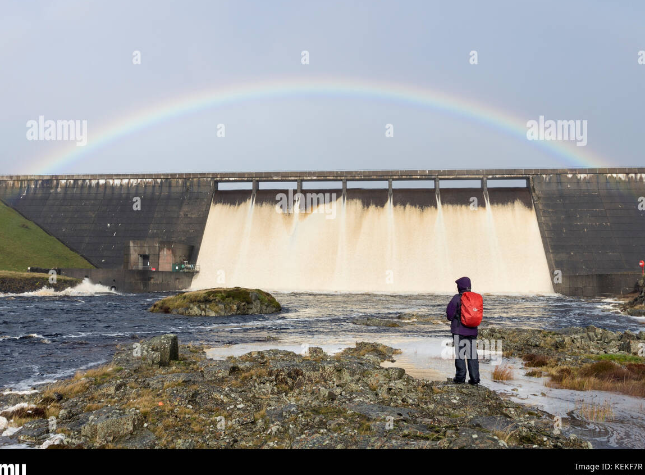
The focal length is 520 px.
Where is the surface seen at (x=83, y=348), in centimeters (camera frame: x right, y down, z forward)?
(-915, 423, 1949)

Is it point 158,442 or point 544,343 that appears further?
point 544,343

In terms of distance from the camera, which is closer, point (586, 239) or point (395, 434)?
point (395, 434)

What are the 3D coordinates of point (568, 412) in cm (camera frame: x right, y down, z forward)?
(459, 325, 981)

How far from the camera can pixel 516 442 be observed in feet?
26.0

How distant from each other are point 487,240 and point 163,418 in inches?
2403

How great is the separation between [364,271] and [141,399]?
54599 millimetres

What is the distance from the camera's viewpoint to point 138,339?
72.0 feet

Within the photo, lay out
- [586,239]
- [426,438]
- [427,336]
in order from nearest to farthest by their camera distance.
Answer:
1. [426,438]
2. [427,336]
3. [586,239]

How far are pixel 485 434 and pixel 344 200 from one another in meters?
64.1

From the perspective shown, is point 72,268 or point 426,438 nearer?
point 426,438

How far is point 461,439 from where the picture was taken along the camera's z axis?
25.3ft

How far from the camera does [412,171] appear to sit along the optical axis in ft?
233

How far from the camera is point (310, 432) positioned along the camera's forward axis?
27.8 feet

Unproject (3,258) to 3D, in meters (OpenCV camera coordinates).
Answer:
(-40.96, 2.74, 64.88)

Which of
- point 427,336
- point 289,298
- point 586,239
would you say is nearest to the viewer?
point 427,336

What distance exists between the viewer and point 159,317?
3216cm

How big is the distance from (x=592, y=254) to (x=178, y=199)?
5438 cm

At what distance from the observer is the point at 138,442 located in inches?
327

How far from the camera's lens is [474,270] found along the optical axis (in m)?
63.5

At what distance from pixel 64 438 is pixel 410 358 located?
35.8 feet

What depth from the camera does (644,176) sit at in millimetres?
69244

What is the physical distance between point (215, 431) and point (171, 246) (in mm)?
55167
